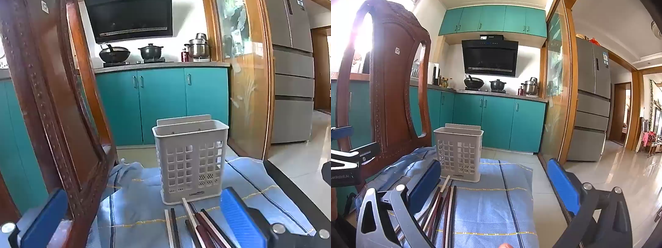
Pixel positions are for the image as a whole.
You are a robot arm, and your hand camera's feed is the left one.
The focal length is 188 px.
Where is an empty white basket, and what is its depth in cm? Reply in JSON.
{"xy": [190, 165], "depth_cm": 36.1}
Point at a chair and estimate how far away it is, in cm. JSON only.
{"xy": [34, 98], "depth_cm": 19.8}
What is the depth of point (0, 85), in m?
0.525
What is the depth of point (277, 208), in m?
0.296
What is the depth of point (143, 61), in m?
1.786
